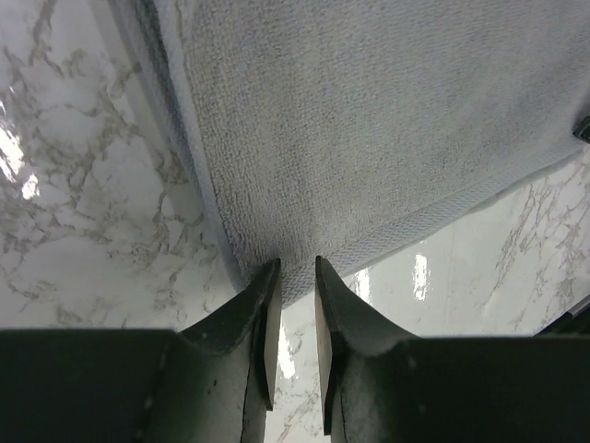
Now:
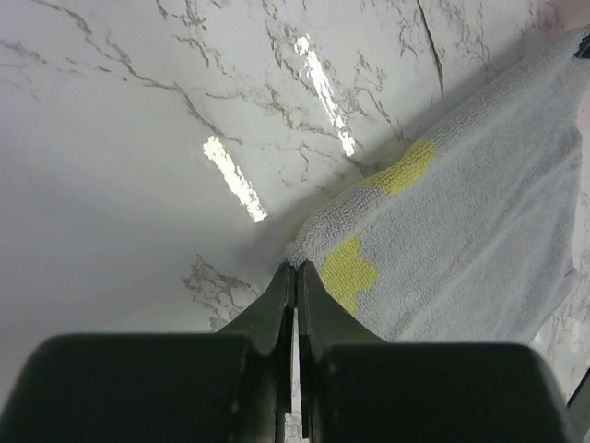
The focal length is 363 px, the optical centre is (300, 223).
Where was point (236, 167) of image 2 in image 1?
out of view
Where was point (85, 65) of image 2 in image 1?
out of view
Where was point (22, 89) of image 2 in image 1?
out of view
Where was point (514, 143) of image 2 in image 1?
out of view
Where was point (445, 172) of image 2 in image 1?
out of view
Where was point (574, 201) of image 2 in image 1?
out of view
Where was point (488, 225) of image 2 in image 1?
out of view
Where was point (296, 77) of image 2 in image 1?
out of view
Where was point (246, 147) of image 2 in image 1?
out of view
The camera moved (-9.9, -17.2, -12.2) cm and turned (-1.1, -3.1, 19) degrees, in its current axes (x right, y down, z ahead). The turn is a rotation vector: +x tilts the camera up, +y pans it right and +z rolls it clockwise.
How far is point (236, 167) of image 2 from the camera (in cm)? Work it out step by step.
In image 1: out of view, so can't triangulate
Estimated depth ≈ 13.6 cm
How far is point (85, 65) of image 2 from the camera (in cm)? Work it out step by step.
In image 1: out of view, so can't triangulate
Estimated depth ≈ 10.3 cm
